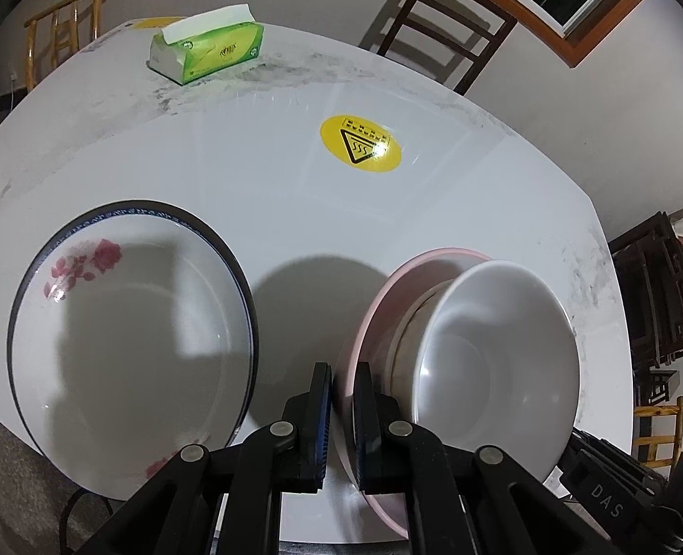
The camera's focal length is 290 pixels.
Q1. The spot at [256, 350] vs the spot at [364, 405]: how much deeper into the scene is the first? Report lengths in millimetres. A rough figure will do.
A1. Estimated 72 millimeters.

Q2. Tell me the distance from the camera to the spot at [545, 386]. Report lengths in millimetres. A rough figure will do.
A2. It's about 130 millimeters away.

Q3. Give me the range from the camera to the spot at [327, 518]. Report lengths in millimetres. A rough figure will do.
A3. Somewhere near 152 millimeters.

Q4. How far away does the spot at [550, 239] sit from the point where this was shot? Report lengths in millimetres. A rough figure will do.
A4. I'd say 384 millimeters.

